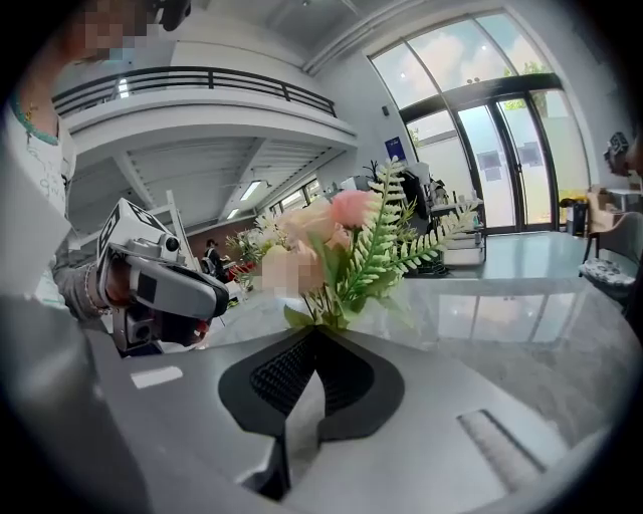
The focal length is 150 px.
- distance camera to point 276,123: 1.63 metres
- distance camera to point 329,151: 3.32 metres
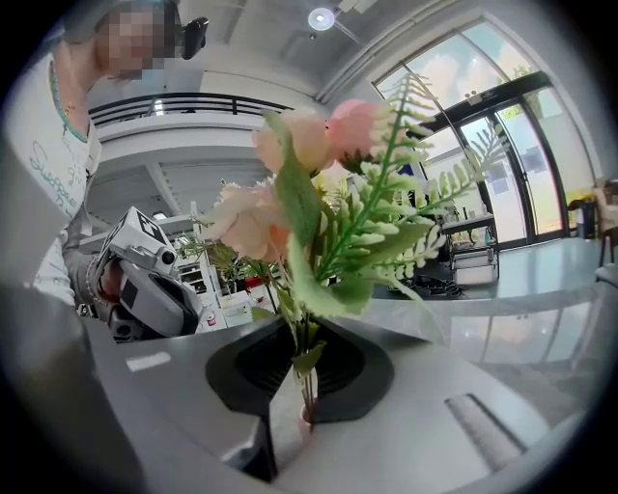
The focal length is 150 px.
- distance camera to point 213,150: 1.42 metres
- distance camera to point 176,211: 2.48 metres
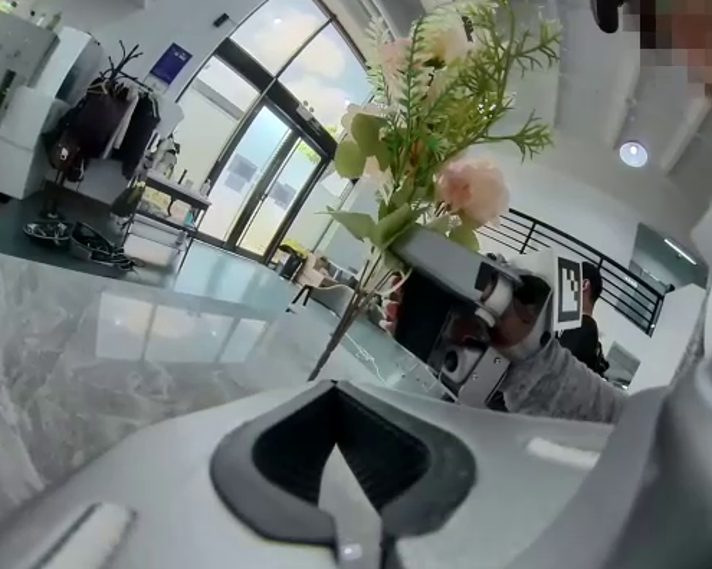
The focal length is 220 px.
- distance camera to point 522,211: 3.81 metres
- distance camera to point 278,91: 2.43 metres
